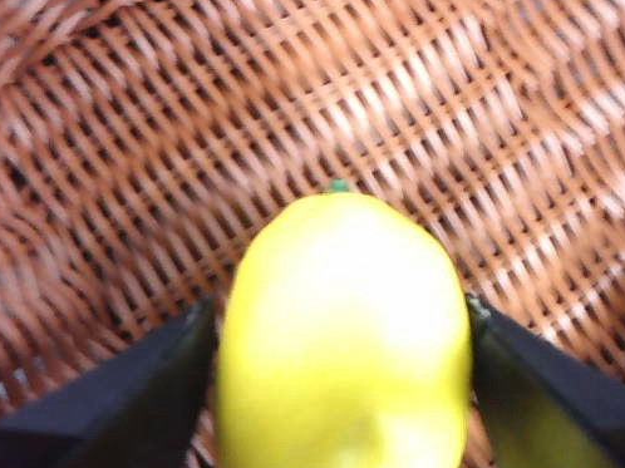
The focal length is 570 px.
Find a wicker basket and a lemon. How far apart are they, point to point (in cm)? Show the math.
Wicker basket: pixel (160, 67), depth ≈ 16.4 cm
Lemon: pixel (344, 360), depth ≈ 9.9 cm
Difference across the image ≈ 8.4 cm
Depth difference = 16.4 - 9.9 = 6.5 cm
Distance = √(difference across the image² + depth difference²) = √(8.4² + 6.5²) = 10.6 cm
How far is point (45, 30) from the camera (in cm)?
15.5
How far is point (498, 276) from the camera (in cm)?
16.4
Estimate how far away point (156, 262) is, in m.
0.159
